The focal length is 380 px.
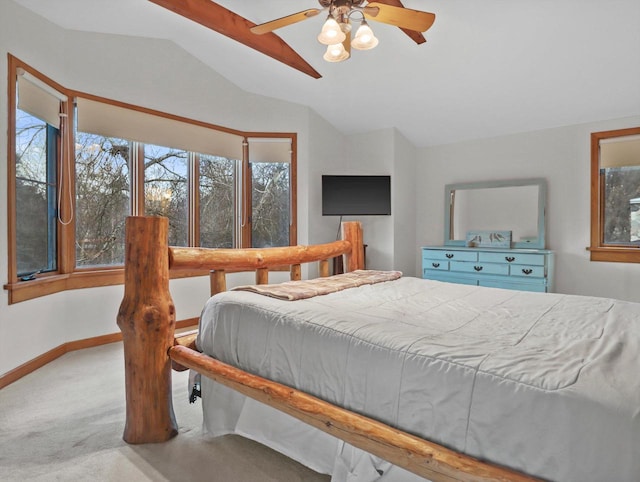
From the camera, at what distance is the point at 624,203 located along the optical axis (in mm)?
3672

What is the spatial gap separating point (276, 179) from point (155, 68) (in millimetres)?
1696

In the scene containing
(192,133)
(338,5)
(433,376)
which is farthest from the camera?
(192,133)

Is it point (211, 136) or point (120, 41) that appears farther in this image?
point (211, 136)

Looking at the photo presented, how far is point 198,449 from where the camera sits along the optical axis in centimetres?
178

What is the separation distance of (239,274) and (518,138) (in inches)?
137

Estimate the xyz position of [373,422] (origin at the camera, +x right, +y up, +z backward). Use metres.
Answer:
(0.16, -0.55, -1.14)

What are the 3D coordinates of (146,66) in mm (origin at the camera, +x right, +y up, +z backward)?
(-1678, 1687, -3654)

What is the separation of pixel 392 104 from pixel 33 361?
406cm

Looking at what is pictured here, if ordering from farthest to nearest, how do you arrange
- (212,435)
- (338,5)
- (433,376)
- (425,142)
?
(425,142) > (338,5) > (212,435) > (433,376)

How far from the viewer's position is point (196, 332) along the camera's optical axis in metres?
2.08

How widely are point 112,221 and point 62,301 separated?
848 mm

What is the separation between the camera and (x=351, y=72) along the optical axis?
12.7 ft

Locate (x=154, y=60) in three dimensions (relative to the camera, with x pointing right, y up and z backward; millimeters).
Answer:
(-1625, 1773, -3711)

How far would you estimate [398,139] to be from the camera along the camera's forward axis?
4.65m

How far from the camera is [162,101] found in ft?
12.5

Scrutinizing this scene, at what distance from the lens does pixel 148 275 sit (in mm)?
1757

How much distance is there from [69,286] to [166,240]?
79.0 inches

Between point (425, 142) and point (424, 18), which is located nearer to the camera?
point (424, 18)

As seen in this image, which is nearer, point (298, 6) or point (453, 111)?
point (298, 6)

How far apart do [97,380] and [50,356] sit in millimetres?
675

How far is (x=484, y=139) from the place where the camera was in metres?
4.42

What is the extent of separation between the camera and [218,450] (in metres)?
1.78
